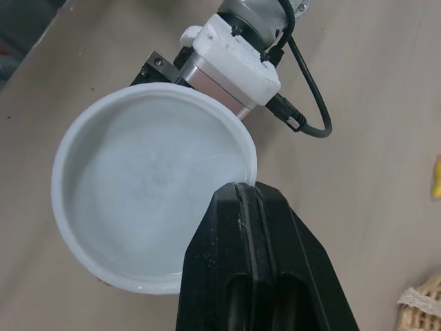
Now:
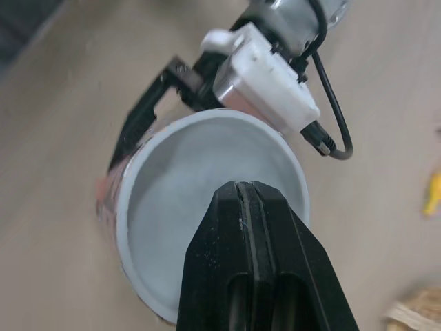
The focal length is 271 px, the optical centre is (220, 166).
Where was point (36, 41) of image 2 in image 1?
[36, 52]
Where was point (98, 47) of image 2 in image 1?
[92, 54]
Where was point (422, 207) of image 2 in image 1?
[428, 190]
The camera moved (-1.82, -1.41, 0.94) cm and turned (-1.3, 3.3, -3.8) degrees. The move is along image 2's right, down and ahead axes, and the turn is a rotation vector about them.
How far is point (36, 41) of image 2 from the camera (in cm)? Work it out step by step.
Same point in image 1: (36, 52)
Lens distortion: small
With the camera's turn undone = (36, 52) rotated by (1.3, -3.3, 3.8) degrees = (19, 27)
Shift in x = 19 - 36 = -17 px
Pixels from centre = 19 - 220 = -201 px
Depth = (focal length × move right - pixels from centre × move ahead) / shift = (271 × (-1.82) - (-201) × 0.94) / (-17) = (-493.22 - (-188.94)) / (-17) = -304.28 / (-17) = 17.9 cm
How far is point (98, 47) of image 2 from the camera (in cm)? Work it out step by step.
Same point in image 1: (92, 54)
Lens distortion: small
With the camera's turn undone = (92, 54) rotated by (1.3, -3.3, 3.8) degrees = (79, 34)
Shift in x = 79 - 98 = -19 px
Pixels from centre = 79 - 220 = -141 px
Depth = (focal length × move right - pixels from centre × move ahead) / shift = (271 × (-1.82) - (-141) × 0.94) / (-19) = (-493.22 - (-132.54)) / (-19) = -360.68 / (-19) = 19.0 cm
